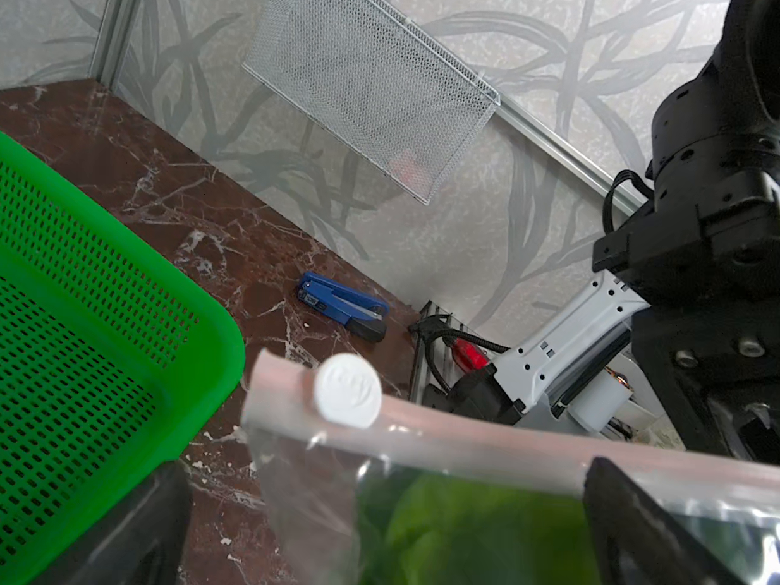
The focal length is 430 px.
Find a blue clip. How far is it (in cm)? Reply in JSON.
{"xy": [347, 306], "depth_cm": 65.3}
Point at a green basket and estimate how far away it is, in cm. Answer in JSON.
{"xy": [9, 358], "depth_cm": 36.7}
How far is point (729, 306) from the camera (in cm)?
15.2
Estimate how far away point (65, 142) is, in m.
0.596
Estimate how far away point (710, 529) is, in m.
0.091
